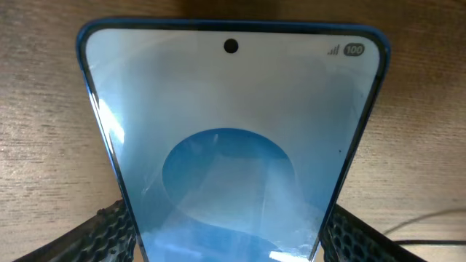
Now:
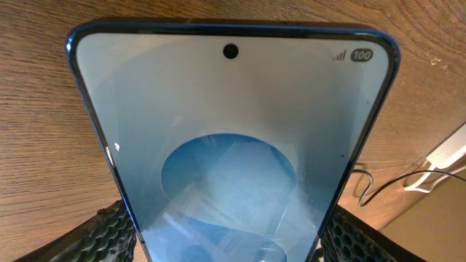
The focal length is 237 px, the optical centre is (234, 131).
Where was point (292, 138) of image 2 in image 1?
moved
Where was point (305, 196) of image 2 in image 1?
moved
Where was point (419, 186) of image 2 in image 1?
out of view
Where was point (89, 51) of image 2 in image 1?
moved
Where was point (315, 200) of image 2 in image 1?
moved
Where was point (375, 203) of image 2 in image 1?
out of view
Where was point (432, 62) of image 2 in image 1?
out of view
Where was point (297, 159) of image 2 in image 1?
moved
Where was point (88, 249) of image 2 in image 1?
on the gripper
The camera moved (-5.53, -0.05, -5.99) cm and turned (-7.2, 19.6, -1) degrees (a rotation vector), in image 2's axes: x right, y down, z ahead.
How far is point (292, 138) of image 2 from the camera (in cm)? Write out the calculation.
In image 1: it moved, so can't triangulate
Estimated depth ≈ 6.5 cm
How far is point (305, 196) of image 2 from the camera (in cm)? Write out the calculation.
In image 1: it moved, so can't triangulate
Estimated depth ≈ 7.8 cm
